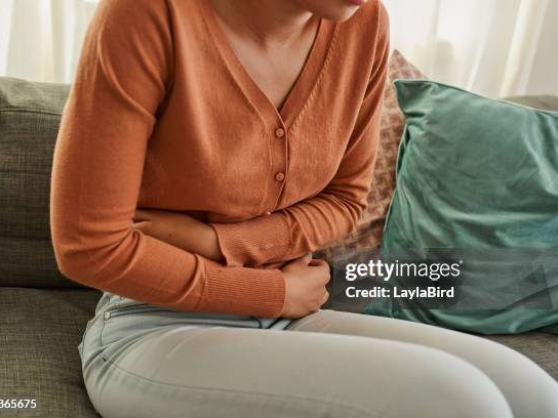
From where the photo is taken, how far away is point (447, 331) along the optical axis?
1.07m

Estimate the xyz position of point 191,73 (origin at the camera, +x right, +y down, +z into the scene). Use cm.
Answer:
(-11, -18, 93)

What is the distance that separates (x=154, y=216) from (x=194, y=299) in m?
0.14

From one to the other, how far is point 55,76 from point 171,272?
1124 mm

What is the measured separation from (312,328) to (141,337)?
0.87 ft

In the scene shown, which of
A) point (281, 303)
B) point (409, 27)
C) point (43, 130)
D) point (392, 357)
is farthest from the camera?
point (409, 27)

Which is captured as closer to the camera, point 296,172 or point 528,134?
point 296,172

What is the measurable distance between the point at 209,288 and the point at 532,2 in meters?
1.80

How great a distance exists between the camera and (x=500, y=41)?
235 centimetres

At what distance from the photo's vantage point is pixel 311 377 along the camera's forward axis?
856mm

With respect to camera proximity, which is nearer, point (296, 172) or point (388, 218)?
point (296, 172)

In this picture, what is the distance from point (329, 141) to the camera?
111 centimetres

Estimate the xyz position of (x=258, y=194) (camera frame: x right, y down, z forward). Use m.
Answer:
(-0.03, -0.02, 1.05)

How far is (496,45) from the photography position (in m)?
2.35

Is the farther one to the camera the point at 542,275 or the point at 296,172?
the point at 542,275

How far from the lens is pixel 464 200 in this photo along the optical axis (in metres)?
1.55

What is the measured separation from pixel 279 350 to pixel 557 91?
81.5 inches

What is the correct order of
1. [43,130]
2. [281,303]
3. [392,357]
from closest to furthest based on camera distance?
[392,357]
[281,303]
[43,130]

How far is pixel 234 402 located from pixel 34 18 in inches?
52.2

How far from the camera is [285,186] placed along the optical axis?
1.08 metres

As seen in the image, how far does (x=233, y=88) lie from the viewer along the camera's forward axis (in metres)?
0.99

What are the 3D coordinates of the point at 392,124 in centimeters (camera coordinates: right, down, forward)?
(28, -21, 174)

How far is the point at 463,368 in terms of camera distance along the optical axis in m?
0.86
